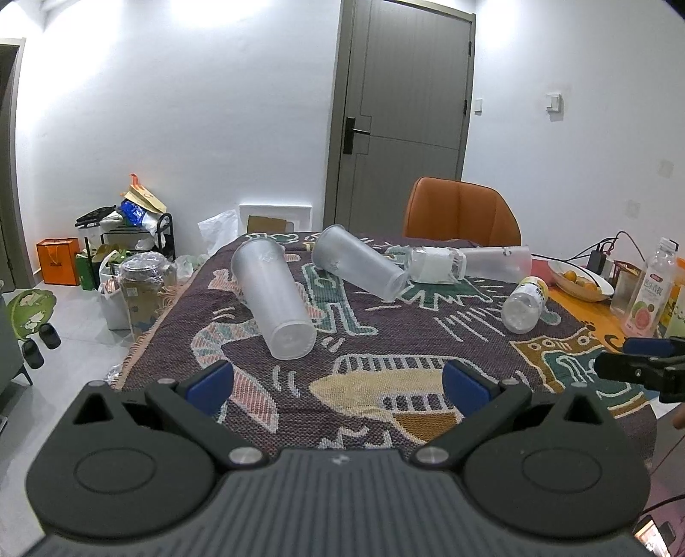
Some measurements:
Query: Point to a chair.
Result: (x=463, y=212)
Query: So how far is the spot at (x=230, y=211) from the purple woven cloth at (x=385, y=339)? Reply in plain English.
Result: Between the spot at (x=230, y=211) and the purple woven cloth at (x=385, y=339), the distance is 5 ft.
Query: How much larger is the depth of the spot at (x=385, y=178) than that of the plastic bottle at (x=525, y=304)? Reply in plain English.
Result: The spot at (x=385, y=178) sits deeper in the scene than the plastic bottle at (x=525, y=304), by 5 ft.
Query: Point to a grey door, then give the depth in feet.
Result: (x=407, y=107), 6 ft
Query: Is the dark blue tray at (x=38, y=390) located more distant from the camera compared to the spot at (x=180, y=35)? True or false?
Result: No dark blue tray in view, so I can't say.
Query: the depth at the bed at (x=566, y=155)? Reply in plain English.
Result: I don't see a bed.
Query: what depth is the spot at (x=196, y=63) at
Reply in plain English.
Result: Along the camera's viewing axis, the spot at (x=196, y=63) is 5 ft out.
